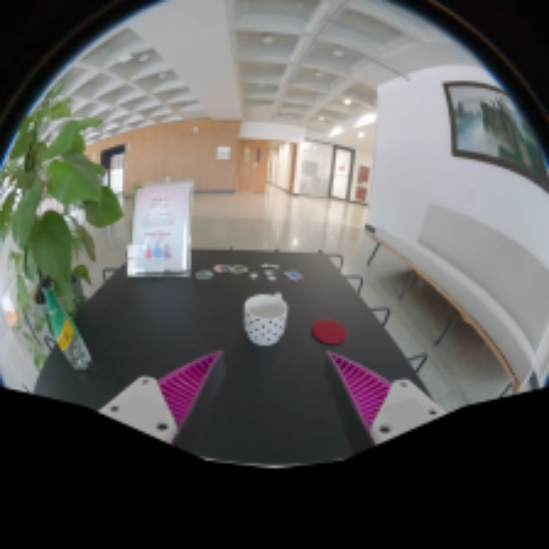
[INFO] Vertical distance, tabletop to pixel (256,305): 6cm
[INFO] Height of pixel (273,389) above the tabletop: 0cm
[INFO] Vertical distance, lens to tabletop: 33cm
